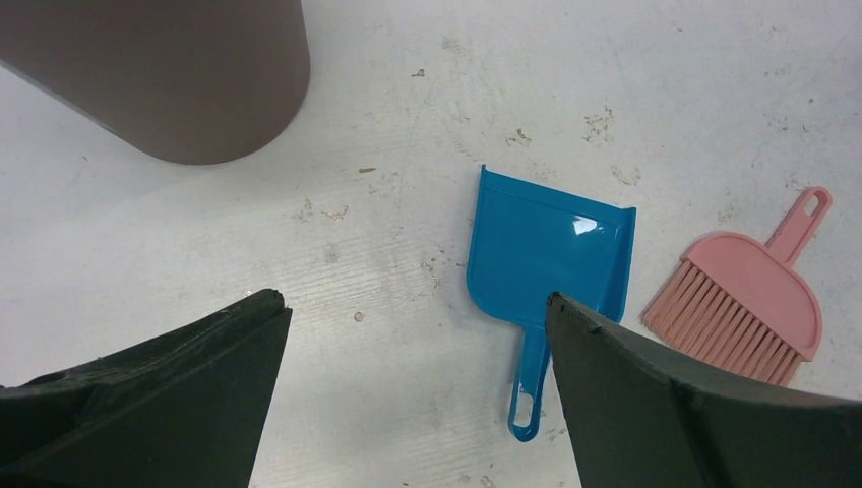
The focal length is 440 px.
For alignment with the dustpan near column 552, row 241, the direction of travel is right.
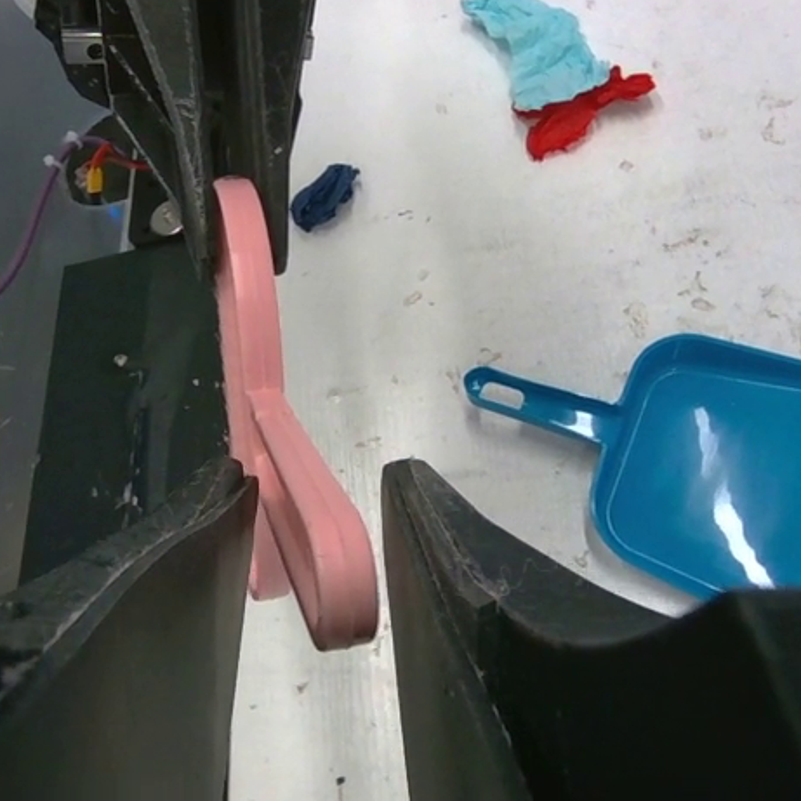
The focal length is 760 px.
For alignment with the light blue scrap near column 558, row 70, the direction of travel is right.
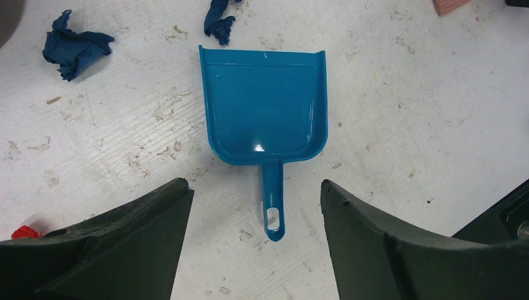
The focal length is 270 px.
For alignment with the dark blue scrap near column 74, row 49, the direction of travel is left.
